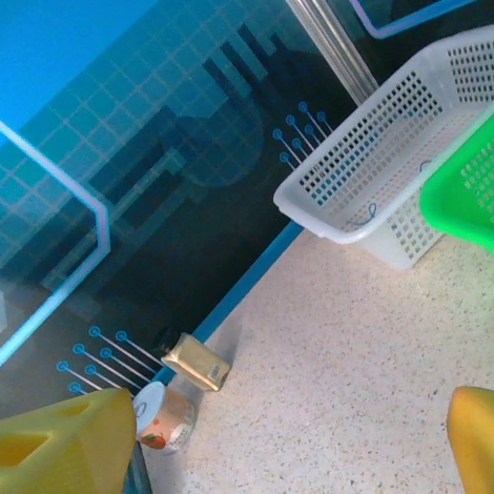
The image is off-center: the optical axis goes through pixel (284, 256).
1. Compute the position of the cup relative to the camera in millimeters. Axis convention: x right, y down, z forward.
[-151, 202, 509]
